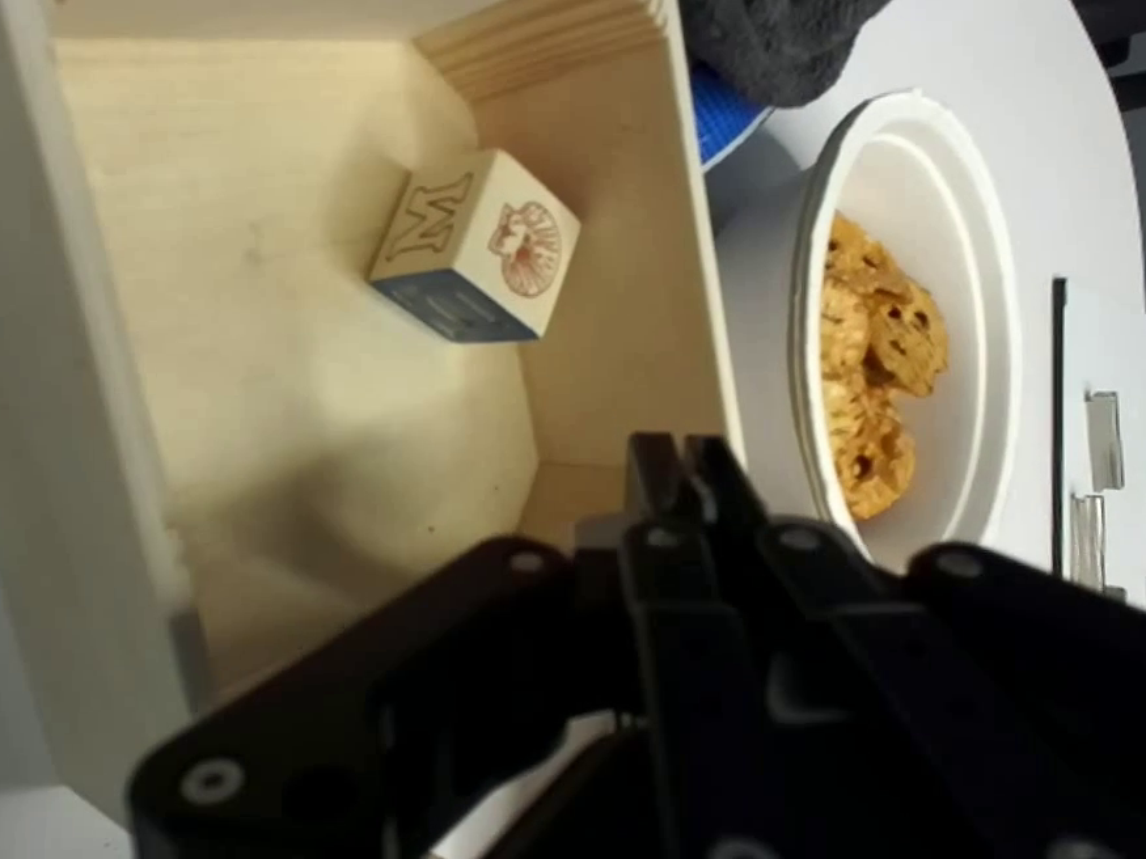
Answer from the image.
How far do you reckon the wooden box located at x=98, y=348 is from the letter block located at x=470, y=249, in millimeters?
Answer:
Somewhere around 93 mm.
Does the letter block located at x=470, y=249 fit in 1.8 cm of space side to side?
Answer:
no
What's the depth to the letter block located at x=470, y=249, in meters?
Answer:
Roughly 0.193 m from the viewpoint.
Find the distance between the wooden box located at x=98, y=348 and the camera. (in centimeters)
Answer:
Around 11.3 cm.
